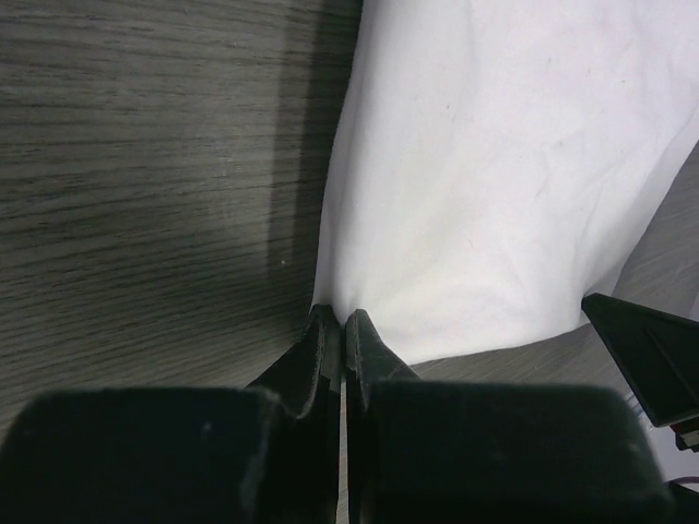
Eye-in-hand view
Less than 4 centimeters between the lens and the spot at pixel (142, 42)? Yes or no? no
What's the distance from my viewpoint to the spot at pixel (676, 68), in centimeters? ~23.7 centimeters
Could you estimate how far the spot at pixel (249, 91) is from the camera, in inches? ~4.4 inches
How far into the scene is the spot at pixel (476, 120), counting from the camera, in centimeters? ~16.0 centimeters
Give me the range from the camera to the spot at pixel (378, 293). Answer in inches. ~6.2 inches
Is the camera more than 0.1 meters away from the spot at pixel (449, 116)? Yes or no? yes
